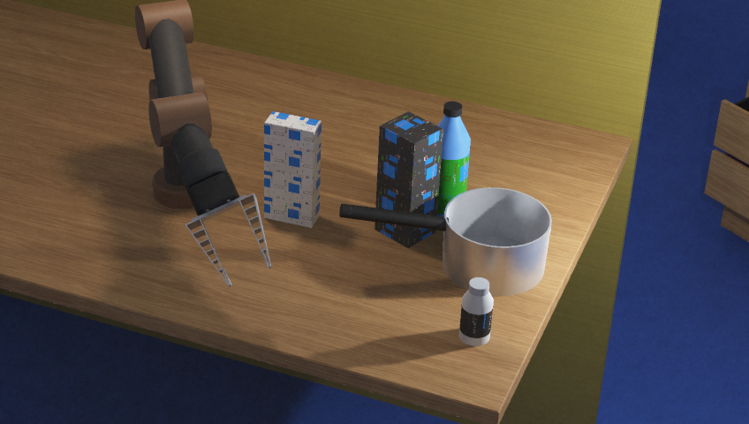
**Question:** What is the direct line distance between the box at (291, 169) and the bottle at (476, 313)?
(a) 0.28 meters (b) 0.42 meters
**Answer:** b

**Question:** What is the direct line distance between the spot at pixel (503, 202) and the pot at (486, 226)?
(a) 0.02 meters (b) 0.03 meters (c) 0.05 meters
**Answer:** c

**Question:** What is the direct line distance between the spot at pixel (69, 123) and the spot at pixel (457, 196)?
(a) 0.77 meters (b) 1.09 meters
**Answer:** a

